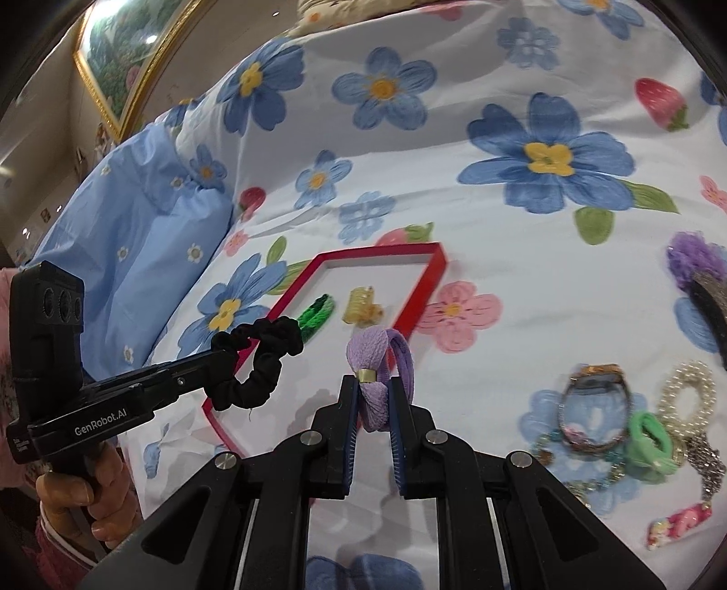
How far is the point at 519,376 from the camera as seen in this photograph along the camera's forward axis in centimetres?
18.3

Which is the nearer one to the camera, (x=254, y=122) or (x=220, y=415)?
(x=220, y=415)

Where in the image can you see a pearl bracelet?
[686, 399]

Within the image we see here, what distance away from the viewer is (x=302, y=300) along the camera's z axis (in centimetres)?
38.7

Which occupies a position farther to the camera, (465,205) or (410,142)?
(410,142)

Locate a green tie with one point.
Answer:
(650, 444)

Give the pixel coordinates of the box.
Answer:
[425, 290]

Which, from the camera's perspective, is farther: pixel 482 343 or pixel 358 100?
pixel 358 100

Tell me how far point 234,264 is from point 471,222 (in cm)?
50.5

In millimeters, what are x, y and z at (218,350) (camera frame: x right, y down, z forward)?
(-98, 25, 162)

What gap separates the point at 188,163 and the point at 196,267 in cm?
35.9

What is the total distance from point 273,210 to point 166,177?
476mm

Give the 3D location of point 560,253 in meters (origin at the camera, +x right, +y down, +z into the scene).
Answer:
(0.188, -0.057, 0.224)

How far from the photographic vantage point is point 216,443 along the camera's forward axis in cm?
26.4

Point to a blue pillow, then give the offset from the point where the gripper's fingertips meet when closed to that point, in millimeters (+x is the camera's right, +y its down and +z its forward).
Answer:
[136, 236], offset (-714, -268, 487)

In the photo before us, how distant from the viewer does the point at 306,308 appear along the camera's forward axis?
0.372 meters

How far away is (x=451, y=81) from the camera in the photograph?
32.7cm

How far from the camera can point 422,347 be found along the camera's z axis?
9.56 inches

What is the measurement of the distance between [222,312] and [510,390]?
485 millimetres

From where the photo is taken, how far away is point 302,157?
1.710 ft

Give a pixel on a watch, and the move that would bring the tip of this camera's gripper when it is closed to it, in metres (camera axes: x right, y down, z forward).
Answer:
[591,408], offset (0.151, 0.030, 0.009)

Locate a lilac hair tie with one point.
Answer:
[375,358]

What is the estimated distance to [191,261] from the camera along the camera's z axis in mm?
610
